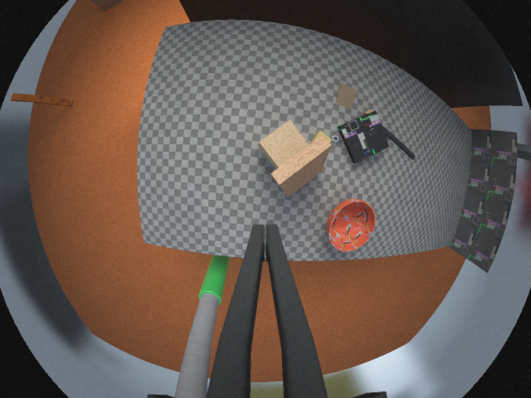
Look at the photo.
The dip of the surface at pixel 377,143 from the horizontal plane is 9°.
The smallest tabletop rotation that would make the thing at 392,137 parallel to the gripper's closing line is 24°.
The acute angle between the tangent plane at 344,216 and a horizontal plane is 0°.
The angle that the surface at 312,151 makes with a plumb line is 64°.
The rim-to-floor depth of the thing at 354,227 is 2.8 inches.
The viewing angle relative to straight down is 15°.
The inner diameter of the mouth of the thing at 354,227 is 6.1 inches.
